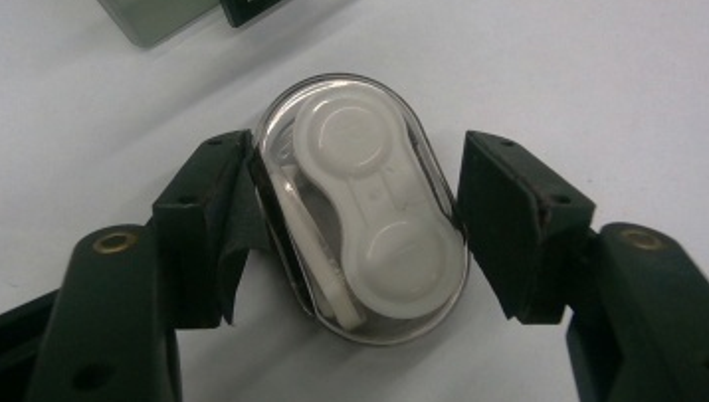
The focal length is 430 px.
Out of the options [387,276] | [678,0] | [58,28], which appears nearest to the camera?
[387,276]

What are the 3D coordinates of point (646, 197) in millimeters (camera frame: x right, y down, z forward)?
(82, -1, 123)

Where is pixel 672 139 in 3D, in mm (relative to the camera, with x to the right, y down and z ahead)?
(92, -18, 128)

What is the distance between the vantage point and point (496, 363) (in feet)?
0.364

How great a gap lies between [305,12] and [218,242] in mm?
79

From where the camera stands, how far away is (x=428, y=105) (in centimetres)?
12.2

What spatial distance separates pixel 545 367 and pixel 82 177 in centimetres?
12.9

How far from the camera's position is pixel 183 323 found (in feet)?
0.243

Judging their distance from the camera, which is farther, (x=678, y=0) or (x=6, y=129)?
(x=678, y=0)

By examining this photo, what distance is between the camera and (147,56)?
116 mm

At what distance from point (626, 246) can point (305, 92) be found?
71 millimetres

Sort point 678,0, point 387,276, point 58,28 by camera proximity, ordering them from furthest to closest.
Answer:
point 678,0, point 58,28, point 387,276

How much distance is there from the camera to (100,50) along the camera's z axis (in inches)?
4.55

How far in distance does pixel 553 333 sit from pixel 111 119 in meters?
0.130

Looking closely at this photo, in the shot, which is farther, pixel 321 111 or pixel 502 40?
pixel 502 40

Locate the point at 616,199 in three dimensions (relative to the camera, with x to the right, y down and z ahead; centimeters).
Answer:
(7.3, -0.1, 12.2)

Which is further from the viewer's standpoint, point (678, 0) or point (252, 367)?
point (678, 0)

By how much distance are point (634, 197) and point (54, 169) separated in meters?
0.158

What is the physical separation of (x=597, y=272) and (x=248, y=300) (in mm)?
77

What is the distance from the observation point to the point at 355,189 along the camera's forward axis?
0.098 m

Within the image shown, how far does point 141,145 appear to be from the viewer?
112mm

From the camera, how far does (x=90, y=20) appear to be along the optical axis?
0.383 ft

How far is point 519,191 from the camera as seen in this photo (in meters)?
0.076
